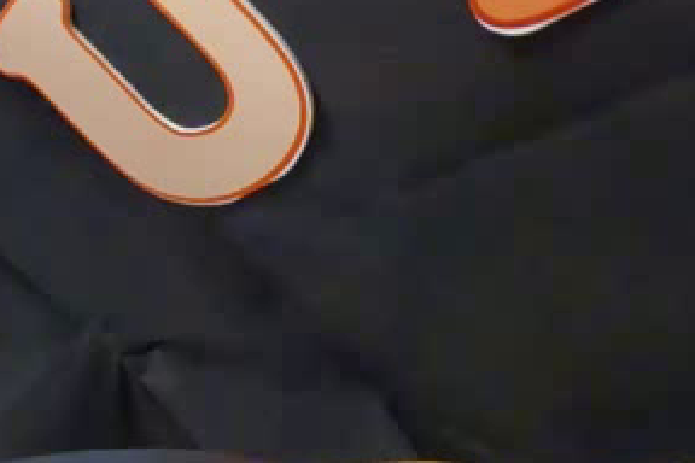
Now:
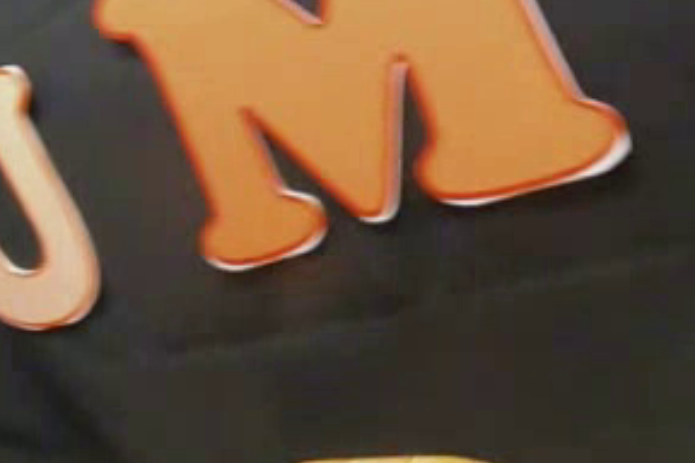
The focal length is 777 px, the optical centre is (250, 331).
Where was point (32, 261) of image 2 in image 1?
[212, 110]
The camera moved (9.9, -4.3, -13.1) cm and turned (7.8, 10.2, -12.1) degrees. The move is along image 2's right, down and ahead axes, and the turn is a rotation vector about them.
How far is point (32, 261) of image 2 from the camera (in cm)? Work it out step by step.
Match in image 1: (212, 110)
Lens distortion: too large to triangulate
Depth by eye ≈ 77.2 cm
